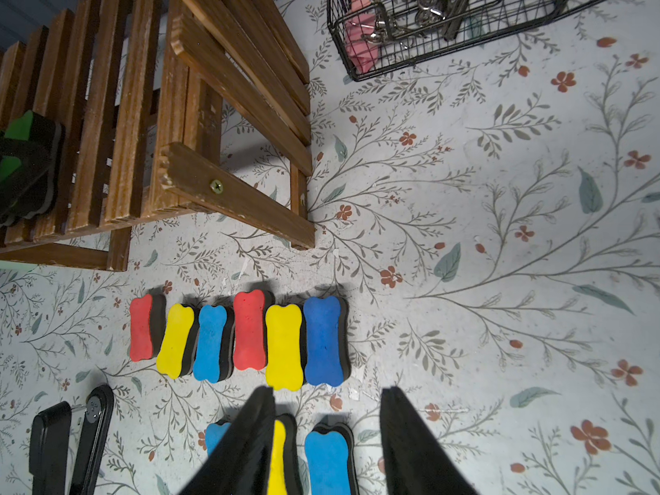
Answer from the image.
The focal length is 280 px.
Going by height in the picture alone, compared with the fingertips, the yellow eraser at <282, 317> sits higher.
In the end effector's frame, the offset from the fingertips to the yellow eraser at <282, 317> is 1.8 inches left, 3.5 inches down and 5.7 inches forward.
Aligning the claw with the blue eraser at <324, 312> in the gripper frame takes 0.3 inches left and 2.9 inches down.
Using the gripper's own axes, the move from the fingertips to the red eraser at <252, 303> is 3.1 inches left, 3.5 inches down and 6.3 inches forward.
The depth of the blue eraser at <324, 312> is 9.8 inches.
